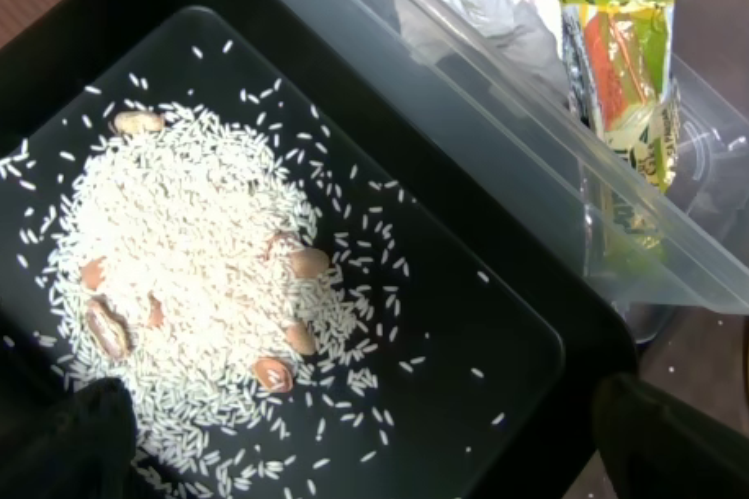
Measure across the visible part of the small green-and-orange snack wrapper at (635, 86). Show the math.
Physical size ≈ 4.6 cm
Edge pixels: (574, 88), (670, 85)
Size in the image = √((670 - 574)² + (88 - 85)²) = 96 px
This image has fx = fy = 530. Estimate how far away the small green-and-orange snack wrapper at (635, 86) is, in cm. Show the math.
Distance from the camera = focal length · physical size / size in the image = 530 · 4.6 / 96 = 25.4 cm
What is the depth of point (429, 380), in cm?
23.7
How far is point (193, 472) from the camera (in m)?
0.22
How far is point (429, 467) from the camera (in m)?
0.23
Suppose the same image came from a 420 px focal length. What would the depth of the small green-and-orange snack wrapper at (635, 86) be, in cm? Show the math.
Distance from the camera = focal length · physical size / size in the image = 420 · 4.6 / 96 = 20.1 cm
